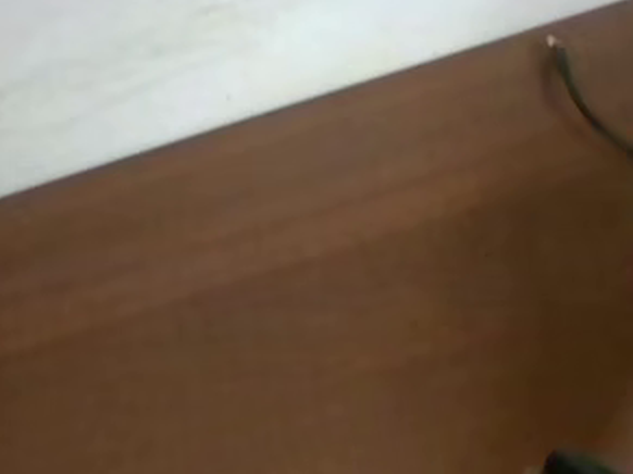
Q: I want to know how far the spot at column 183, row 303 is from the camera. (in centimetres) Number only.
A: 58.3
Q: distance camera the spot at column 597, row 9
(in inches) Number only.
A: 27.3
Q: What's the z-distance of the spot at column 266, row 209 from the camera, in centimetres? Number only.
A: 61.7
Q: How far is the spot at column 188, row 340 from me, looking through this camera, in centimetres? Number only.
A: 57.0
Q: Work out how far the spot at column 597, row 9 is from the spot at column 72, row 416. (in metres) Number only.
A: 0.591
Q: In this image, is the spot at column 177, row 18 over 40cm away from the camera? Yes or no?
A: yes
